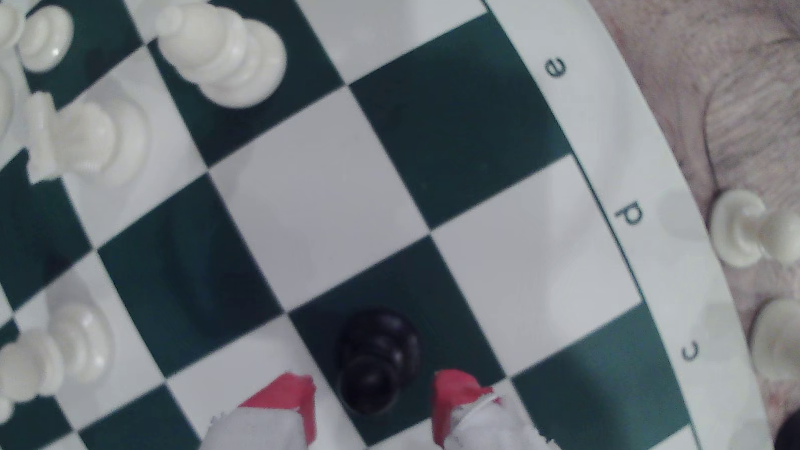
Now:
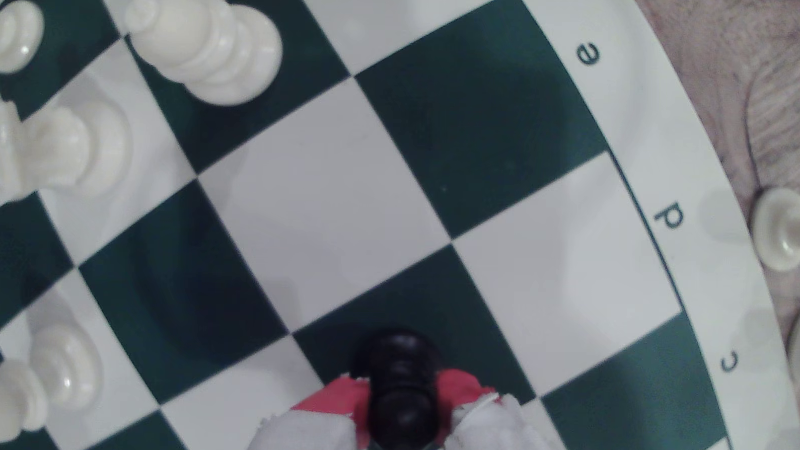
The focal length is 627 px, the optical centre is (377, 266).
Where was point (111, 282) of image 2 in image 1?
[126, 264]
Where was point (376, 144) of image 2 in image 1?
[366, 146]
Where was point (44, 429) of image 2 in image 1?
[55, 401]
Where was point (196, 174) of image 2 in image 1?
[207, 168]
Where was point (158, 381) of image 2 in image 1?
[166, 355]
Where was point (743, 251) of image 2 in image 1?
[702, 248]
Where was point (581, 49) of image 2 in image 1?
[549, 63]
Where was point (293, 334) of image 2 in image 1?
[288, 313]
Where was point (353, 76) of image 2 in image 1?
[347, 85]
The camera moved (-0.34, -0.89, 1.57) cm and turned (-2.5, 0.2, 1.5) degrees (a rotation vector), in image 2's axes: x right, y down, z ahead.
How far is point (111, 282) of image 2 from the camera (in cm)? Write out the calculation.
In image 1: (126, 264)
Lens distortion: too large to triangulate
Estimated depth ~ 12.7 cm
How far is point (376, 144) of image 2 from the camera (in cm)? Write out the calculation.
In image 1: (366, 146)
Lens distortion: small
Corrected for the turn = (366, 146) rotated by (2.5, -0.2, -1.5) degrees = (360, 118)
Parallax in y = 118 - 144 = -26 px
Pixels from centre = 118 - 266 = -148 px
Depth = (focal length * move down - pixels from centre * move ahead) / parallax = (627 * (-0.89) - (-148) * 1.57) / (-26) = (-558.03 - (-232.36)) / (-26) = -325.67 / (-26) = 12.5 cm
